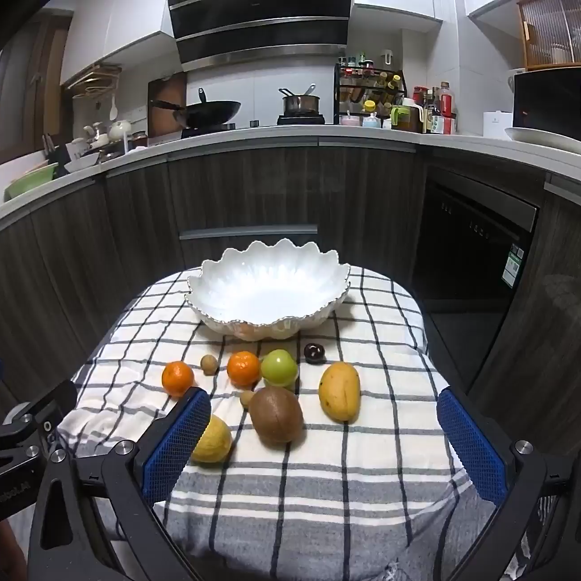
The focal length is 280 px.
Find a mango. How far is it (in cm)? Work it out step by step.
Pixel: (340, 390)
Edge pixels: (318, 390), (360, 392)
Span in the image = sqrt((360 - 318)^2 + (392 - 390)^2) = 42 px
Real span: about 4.9 cm
Distance = focal length * real span / span in the image = 280 * 4.9 / 42 = 32.7 cm
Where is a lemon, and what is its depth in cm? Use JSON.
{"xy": [213, 446], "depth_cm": 22.9}
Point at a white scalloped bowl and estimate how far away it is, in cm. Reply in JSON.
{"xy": [263, 291], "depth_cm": 53.2}
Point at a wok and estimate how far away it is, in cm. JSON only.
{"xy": [206, 114], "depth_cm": 90.1}
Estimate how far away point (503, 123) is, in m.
0.637
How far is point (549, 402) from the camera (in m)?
0.342
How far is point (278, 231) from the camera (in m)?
1.035
